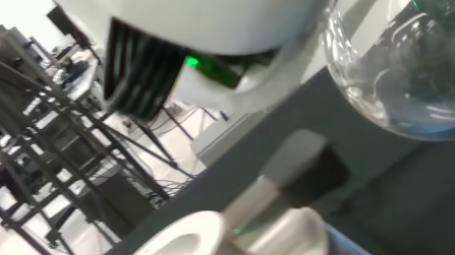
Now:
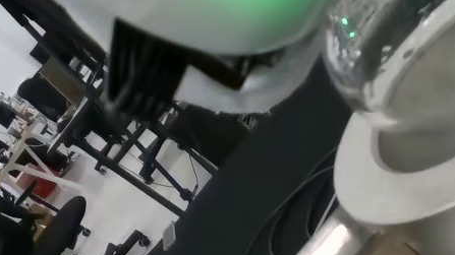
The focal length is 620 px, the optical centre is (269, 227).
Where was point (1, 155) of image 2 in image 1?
out of view
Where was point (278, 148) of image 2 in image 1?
hidden
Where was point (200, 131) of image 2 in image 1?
[109, 207]
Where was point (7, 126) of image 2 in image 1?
out of view
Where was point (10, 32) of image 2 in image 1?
out of view
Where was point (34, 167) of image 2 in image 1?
out of view
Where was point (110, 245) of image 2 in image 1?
out of view
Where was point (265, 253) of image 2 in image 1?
out of view
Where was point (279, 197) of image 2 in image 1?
out of view
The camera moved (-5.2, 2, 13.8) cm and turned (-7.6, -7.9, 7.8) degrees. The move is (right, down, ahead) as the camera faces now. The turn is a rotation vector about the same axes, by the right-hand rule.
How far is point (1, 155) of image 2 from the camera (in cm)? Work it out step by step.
Same point in image 1: out of view, so can't triangulate
Estimated depth ≈ 490.8 cm
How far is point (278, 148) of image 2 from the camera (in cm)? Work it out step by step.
Same point in image 1: hidden, so can't triangulate
Estimated depth ≈ 55.3 cm
